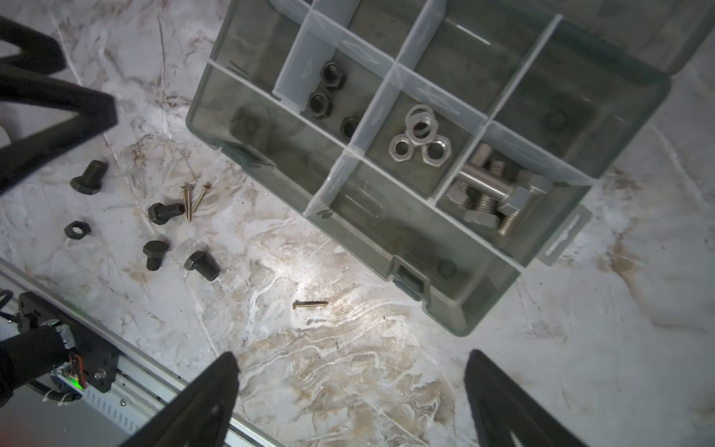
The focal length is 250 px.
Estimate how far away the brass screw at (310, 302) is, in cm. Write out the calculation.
True span ≈ 3.9 cm
Edges: (292, 305), (327, 301)
Span in the image = √((327 - 292)² + (305 - 301)²) = 35 px
Distance = focal length × true span / span in the image = 250 × 3.9 / 35 = 27.9 cm
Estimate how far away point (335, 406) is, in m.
0.28
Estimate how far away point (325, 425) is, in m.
0.29
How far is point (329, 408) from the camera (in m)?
0.28
